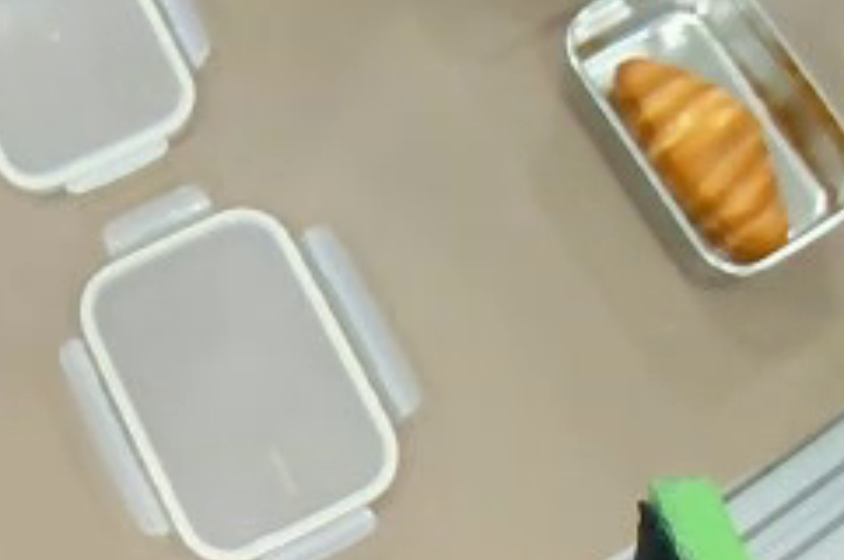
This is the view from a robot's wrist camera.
Question: To move the croissant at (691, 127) farther from the middle of the picture, which way would it have to go, left or right?
Answer: Right.

Question: Someone facing the camera is told to glance toward the croissant. With 12 o'clock straight ahead, should they glance nearer 3 o'clock or 9 o'clock?
Answer: 9 o'clock.

